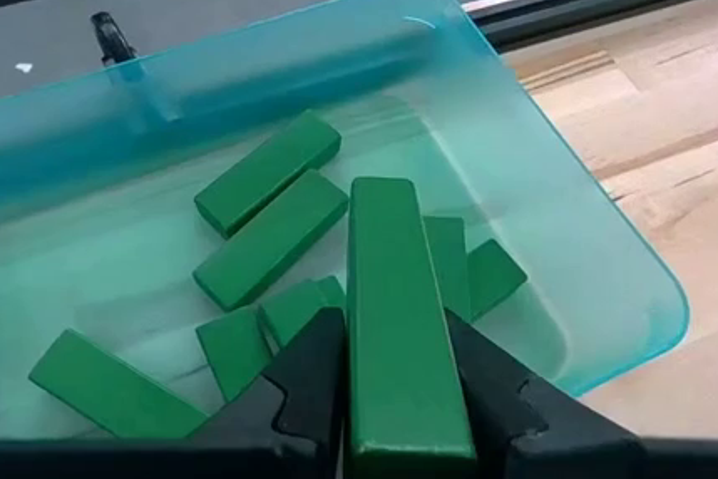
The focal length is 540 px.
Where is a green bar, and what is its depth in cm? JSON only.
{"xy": [497, 277], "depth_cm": 23.3}
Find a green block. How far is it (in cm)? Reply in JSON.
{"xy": [129, 404], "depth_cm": 20.4}
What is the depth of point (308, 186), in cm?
24.9
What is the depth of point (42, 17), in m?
1.309
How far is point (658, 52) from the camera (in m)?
0.321
